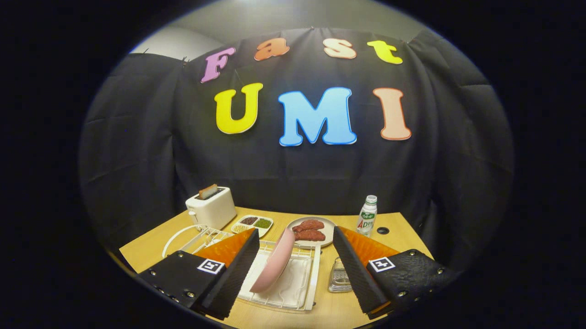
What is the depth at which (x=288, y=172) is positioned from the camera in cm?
71.7

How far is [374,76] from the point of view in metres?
0.53

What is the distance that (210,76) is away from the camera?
2.263 ft

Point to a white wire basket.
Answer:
(206, 239)

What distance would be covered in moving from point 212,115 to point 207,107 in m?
0.10

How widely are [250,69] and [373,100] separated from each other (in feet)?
2.32

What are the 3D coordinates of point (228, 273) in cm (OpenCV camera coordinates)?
(-4.2, 7.2, 6.2)

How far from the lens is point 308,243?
18.08 inches

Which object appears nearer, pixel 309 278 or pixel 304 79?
pixel 309 278

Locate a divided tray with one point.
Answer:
(253, 225)

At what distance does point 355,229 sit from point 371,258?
20.64 inches

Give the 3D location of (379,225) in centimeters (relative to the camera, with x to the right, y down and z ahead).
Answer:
(34.3, 26.8, 52.4)

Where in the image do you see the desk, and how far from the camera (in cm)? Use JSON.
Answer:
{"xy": [403, 237], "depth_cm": 40.1}

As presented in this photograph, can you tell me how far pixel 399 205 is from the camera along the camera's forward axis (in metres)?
0.63

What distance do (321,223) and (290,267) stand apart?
0.27 metres

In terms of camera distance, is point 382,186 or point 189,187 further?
point 189,187

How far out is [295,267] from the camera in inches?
13.38

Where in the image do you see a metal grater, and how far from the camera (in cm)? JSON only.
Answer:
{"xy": [337, 277], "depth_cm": 25.1}

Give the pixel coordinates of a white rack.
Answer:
(311,278)

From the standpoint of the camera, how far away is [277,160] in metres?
0.72

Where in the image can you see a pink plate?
(274, 262)

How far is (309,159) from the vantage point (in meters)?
0.69

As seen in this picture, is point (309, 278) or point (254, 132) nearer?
point (309, 278)
